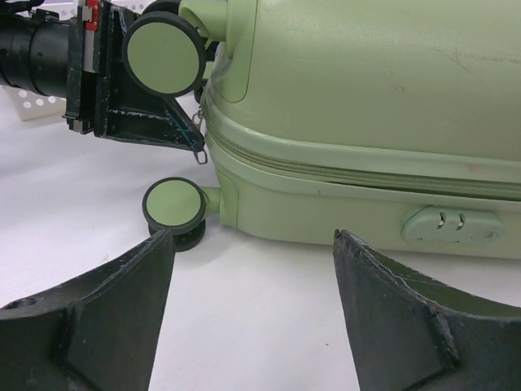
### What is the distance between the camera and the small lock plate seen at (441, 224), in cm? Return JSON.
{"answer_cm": 28.3}

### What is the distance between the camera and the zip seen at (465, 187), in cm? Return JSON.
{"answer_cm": 26.1}

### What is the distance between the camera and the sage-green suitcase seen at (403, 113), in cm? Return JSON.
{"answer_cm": 22.7}

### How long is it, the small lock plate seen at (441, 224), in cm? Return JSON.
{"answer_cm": 7.8}

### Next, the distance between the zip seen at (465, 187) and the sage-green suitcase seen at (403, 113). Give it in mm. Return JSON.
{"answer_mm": 84}

